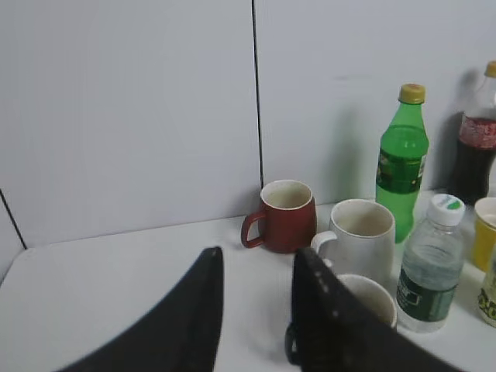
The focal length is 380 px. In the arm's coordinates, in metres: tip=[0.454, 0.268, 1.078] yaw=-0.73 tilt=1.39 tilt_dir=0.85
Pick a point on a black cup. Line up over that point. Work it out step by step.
Black cup: at (372, 298)
Where the gripper would land: below the image
Error right in the image ≈ 0.123 m
Error up in the image ≈ 0.203 m
Image right, in the arm's axes = (cos(yaw), sin(yaw)) = (cos(-0.73), sin(-0.73)) = (0.745, -0.667)
Image up, in the arm's axes = (-sin(yaw), cos(yaw)) = (0.667, 0.745)
Move = error right * image right + error up * image up = 0.123 * (0.745, -0.667) + 0.203 * (0.667, 0.745) = (0.227, 0.069) m
Goal = tip + move = (0.454, 0.268) + (0.227, 0.069) = (0.681, 0.337) m
Distance to move = sqrt(0.227^2 + 0.069^2) = 0.237 m
Lined up before moving (within 0.02 m)? 0.237 >= 0.02, so no
